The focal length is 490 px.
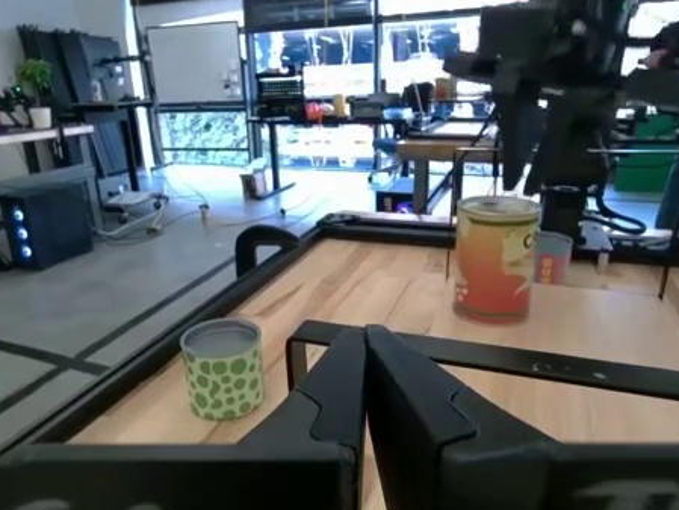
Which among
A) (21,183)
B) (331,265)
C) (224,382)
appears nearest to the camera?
(224,382)

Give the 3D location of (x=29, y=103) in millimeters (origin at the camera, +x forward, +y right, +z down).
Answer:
(3140, -2054, -1002)

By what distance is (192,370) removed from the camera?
0.372m

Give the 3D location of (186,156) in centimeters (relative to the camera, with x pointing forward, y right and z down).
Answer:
(498.3, -157.5, -101.0)

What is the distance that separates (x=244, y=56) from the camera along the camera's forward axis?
181.04 inches

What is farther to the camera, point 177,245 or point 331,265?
point 177,245

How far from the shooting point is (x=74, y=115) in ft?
11.143

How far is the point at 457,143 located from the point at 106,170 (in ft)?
10.670

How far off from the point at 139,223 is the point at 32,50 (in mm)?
1956

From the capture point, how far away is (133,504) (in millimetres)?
35

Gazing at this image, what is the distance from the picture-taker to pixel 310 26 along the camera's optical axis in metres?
4.499

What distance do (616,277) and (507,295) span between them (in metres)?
0.295

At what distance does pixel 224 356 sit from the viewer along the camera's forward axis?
0.365m

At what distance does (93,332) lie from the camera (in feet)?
7.090

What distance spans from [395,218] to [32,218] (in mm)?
2696

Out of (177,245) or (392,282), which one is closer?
(392,282)

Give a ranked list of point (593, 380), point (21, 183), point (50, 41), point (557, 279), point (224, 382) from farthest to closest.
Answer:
point (50, 41) > point (21, 183) > point (557, 279) > point (224, 382) > point (593, 380)

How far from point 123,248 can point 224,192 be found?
1.491 m

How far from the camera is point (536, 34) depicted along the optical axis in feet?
1.087

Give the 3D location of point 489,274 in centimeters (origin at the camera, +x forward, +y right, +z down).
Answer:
(42.8, 12.8, 1.7)

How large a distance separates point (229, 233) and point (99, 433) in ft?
10.561

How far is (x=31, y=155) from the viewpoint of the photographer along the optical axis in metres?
3.326
